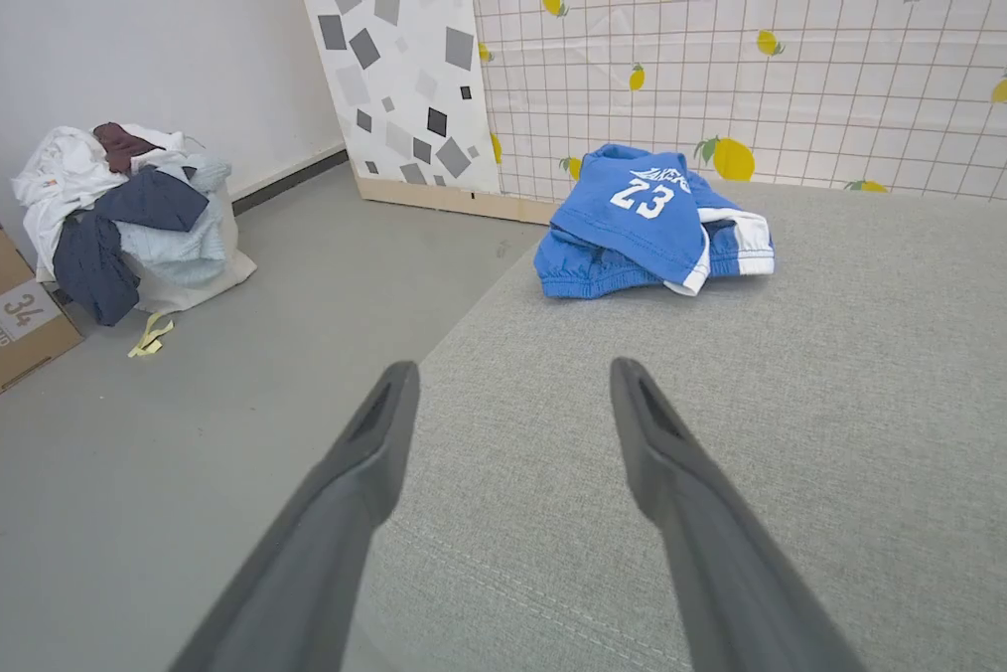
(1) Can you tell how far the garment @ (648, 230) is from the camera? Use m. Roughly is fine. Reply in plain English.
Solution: The distance between the lens and the garment @ (648, 230) is 0.37 meters.
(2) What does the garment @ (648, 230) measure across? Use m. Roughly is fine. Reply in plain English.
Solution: The width across the garment @ (648, 230) works out to 0.16 meters.
